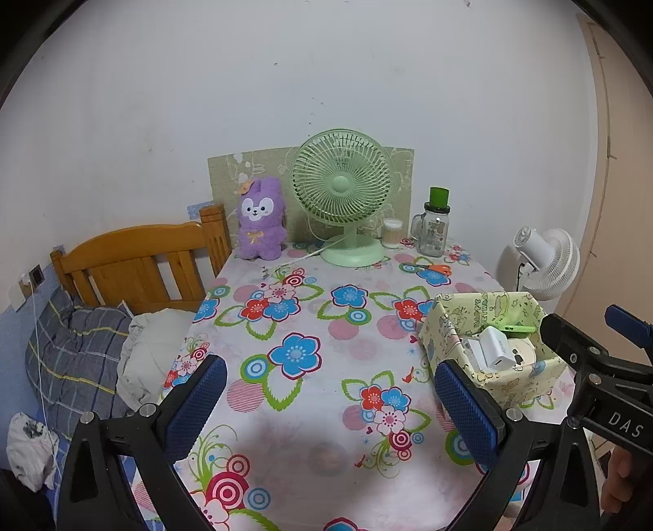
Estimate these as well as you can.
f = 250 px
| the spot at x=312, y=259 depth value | 64.7 cm |
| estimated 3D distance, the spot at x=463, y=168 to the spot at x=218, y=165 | 74.5 cm |
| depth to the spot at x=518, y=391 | 23.5 cm |
